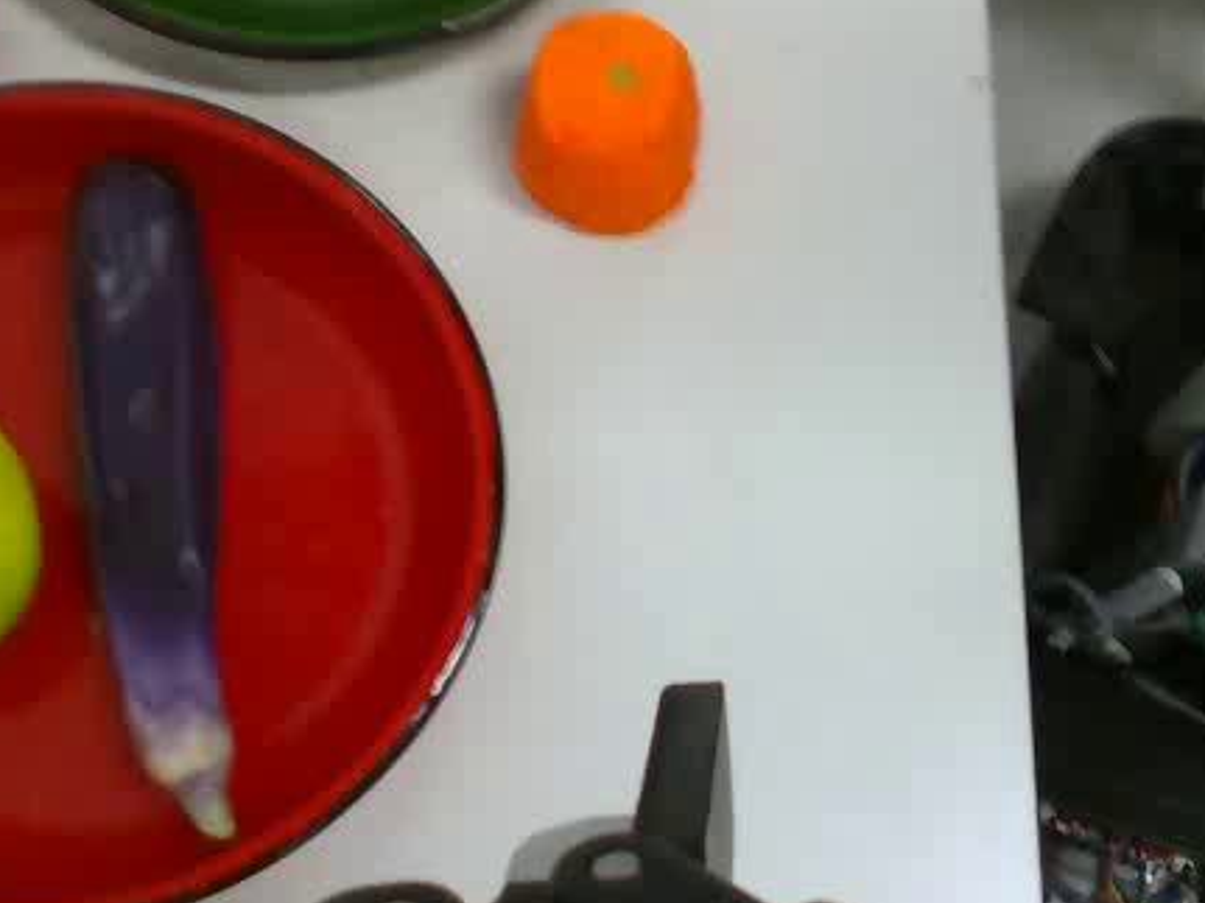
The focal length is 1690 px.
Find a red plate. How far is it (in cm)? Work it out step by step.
Position in the image: (350, 381)
Opposite edges: (215, 110), (215, 893)
Size in the image = 893 - 110 = 783 px
Real size ≈ 22.3 cm
Distance = focal length × real size / size in the image = 1690 × 22.3 / 783 = 48.1 cm
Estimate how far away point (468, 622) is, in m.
0.48
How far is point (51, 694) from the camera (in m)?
0.49
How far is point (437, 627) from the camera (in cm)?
48.6
